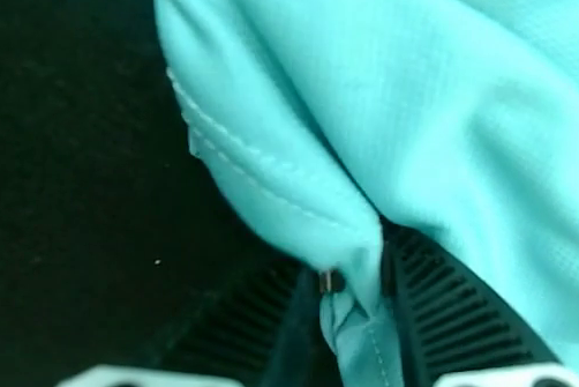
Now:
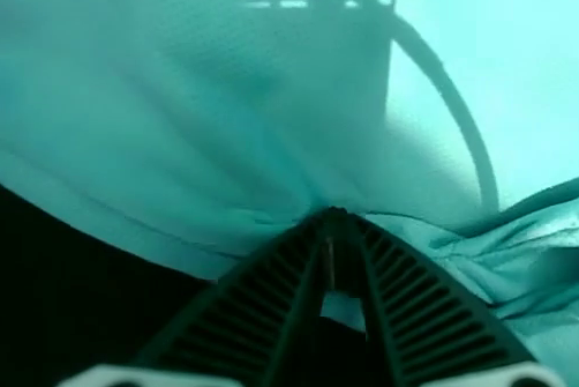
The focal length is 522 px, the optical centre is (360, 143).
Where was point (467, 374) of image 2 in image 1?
on the gripper
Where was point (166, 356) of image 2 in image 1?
on the gripper
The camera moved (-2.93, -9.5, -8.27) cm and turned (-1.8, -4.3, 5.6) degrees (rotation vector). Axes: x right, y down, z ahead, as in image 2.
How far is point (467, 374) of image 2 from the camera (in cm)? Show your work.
Same point in image 1: it moves with the camera, so can't triangulate
Depth by eye ≈ 8.2 cm
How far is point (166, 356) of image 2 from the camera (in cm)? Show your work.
Same point in image 1: it moves with the camera, so can't triangulate
Depth by eye ≈ 8.4 cm
